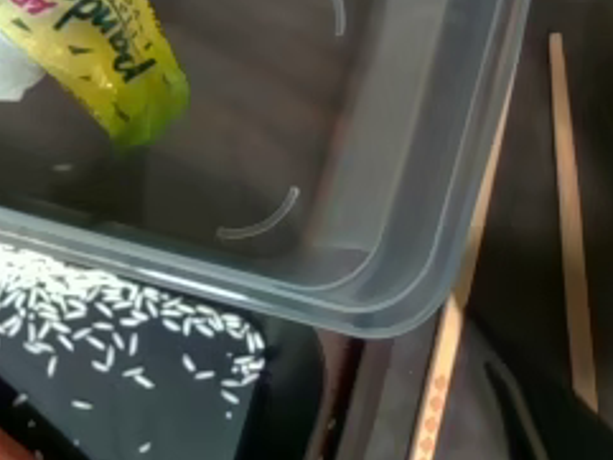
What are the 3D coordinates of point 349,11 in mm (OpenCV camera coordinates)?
(15, -76, 285)

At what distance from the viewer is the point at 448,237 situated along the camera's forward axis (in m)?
0.188

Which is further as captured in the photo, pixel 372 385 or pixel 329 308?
pixel 372 385

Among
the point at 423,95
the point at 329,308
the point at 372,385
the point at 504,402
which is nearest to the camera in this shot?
the point at 329,308

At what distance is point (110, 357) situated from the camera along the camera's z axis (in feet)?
0.859

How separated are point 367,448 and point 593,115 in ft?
0.479

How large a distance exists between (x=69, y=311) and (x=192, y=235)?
0.149 ft

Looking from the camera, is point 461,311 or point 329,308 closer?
point 329,308

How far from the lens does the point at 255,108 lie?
10.89 inches

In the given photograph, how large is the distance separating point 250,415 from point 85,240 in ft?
0.401

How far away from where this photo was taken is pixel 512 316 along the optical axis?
0.298 meters

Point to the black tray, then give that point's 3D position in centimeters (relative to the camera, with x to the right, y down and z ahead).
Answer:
(212,415), at (-3.1, 6.0, 27.0)

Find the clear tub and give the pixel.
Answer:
(479, 41)

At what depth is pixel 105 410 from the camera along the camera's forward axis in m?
0.262

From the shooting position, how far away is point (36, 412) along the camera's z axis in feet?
0.840

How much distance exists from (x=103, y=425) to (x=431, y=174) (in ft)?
0.446

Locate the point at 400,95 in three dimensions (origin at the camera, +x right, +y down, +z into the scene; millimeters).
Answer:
(26, -38, 231)

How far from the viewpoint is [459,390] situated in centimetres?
29.2

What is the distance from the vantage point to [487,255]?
0.295 metres
